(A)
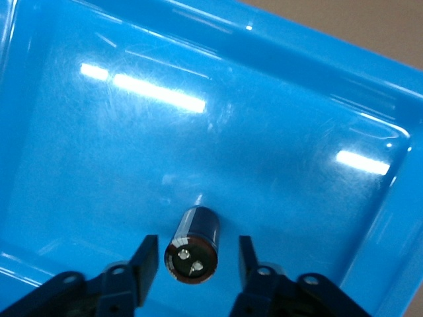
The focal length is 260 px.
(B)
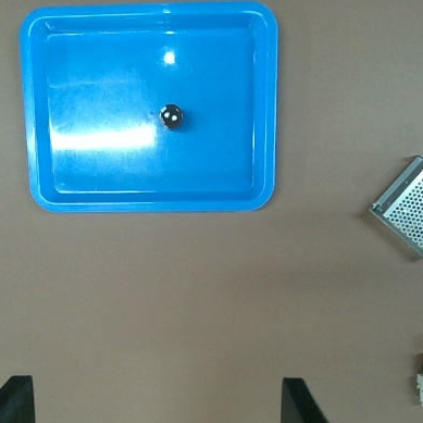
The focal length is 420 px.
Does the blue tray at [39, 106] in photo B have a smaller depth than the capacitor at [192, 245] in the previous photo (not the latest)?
nope
